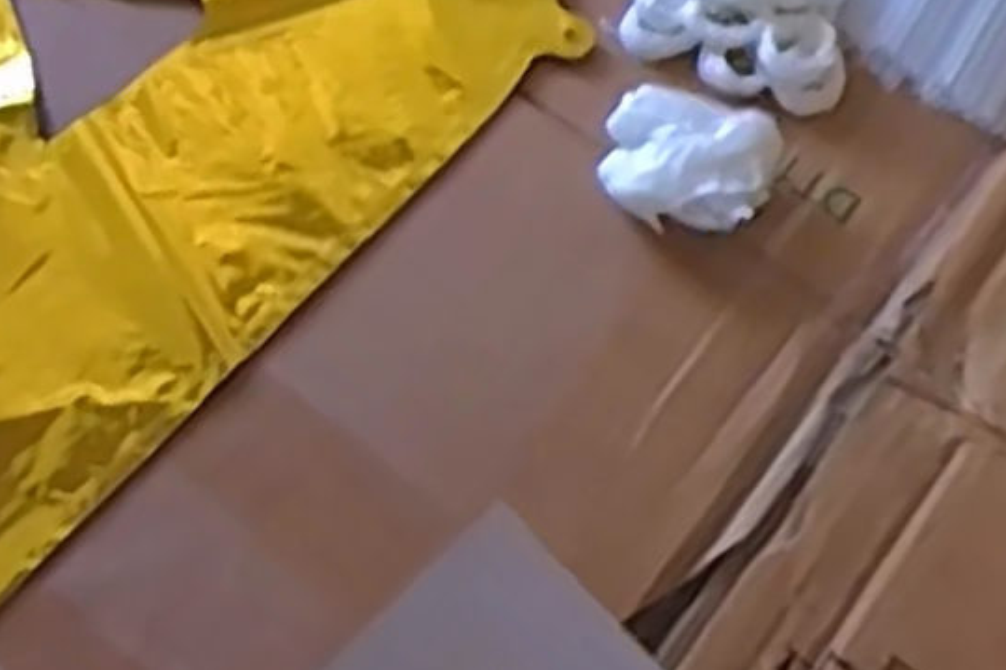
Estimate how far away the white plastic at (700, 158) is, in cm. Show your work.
Edges: (599, 163), (779, 163)
Real size ~ 5.9 cm
Apparent size = 779 - 599 = 180 px
Focal length ~ 1430 px
Distance = focal length * real size / apparent size = 1430 * 5.9 / 180 = 46.9 cm
